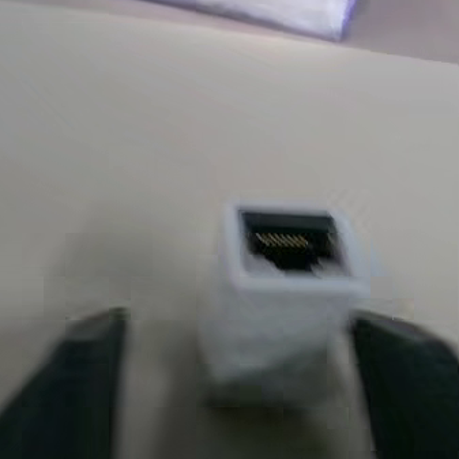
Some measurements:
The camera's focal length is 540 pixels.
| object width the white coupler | 2.4 cm |
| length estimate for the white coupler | 3.5 cm |
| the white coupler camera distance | 8.6 cm |
